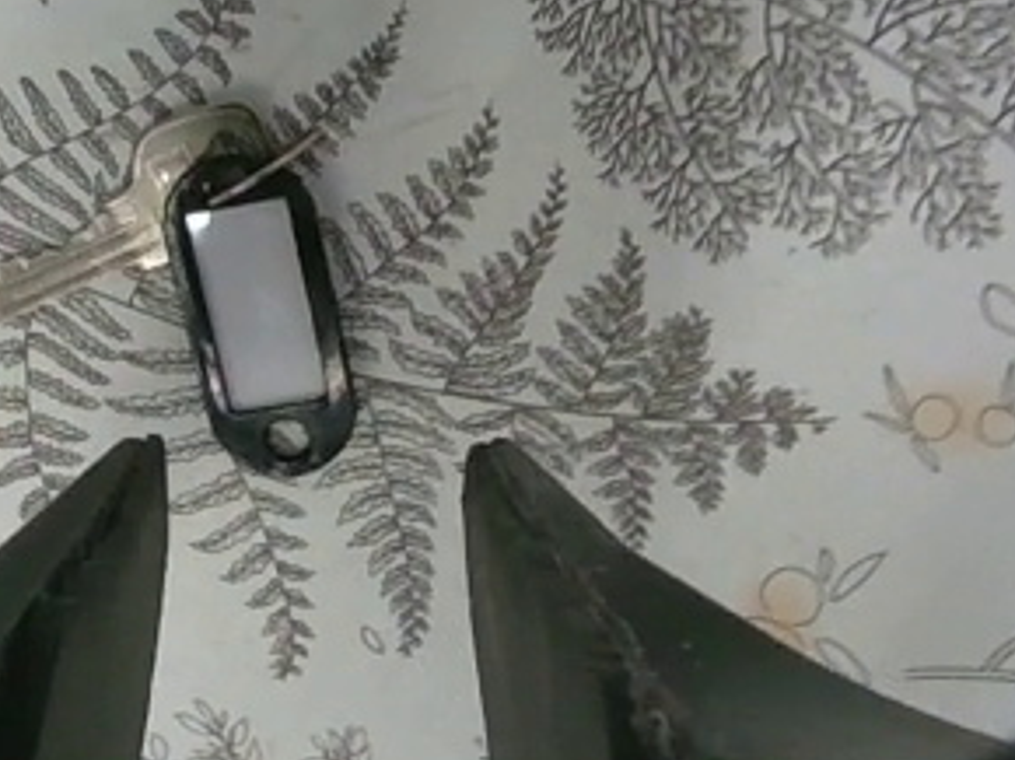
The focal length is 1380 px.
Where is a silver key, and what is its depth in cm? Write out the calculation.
Position in the image: (120, 236)
Endpoints: (19, 316), (248, 110)
Span in the image = √((248 - 19)² + (316 - 110)²) = 308 px
Physical span ≈ 4.6 cm
Distance = focal length × physical span / span in the image = 1380 × 4.6 / 308 = 20.6 cm
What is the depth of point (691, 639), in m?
0.090
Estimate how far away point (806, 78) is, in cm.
18.2
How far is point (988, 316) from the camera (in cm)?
18.8
